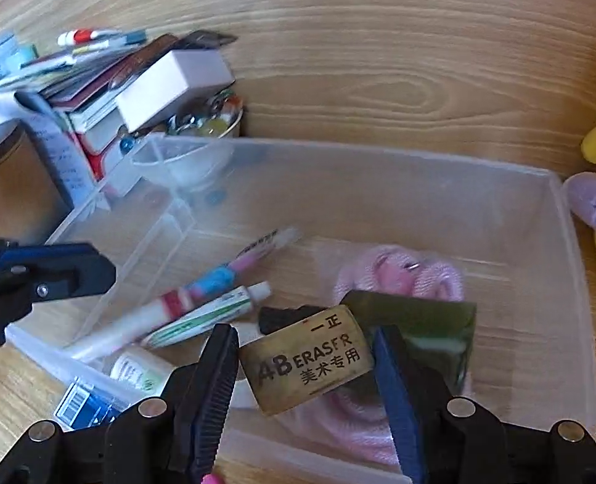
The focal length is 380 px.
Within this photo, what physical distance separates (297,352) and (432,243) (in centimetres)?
13.9

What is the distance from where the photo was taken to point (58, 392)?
0.642ft

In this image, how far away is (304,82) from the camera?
0.970 feet

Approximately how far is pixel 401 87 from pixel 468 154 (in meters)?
0.08

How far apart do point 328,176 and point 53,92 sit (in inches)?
8.81

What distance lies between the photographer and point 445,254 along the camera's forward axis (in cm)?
22.7

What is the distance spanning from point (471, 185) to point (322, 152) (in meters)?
0.08

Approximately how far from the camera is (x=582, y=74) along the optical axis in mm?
203

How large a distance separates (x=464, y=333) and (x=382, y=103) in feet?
0.73

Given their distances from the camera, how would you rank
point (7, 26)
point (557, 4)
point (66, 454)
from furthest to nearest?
point (7, 26) > point (557, 4) > point (66, 454)

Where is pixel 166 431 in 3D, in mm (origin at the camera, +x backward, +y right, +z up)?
(-74, -30, -42)

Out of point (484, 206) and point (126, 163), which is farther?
point (126, 163)

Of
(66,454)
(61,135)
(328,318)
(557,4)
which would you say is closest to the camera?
(66,454)

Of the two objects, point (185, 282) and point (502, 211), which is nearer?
point (502, 211)

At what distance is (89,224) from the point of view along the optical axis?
201 mm

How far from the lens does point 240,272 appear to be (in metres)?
0.23

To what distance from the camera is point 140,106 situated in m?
0.27

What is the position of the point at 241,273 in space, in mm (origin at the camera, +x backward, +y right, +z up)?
(-234, -35, -19)

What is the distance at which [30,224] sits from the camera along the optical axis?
259 mm

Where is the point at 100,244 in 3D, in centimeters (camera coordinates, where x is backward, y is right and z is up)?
(-21.2, -12.1, -0.2)

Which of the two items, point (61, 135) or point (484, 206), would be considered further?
point (61, 135)

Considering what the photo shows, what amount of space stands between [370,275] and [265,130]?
196mm

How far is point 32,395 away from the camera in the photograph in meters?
0.19
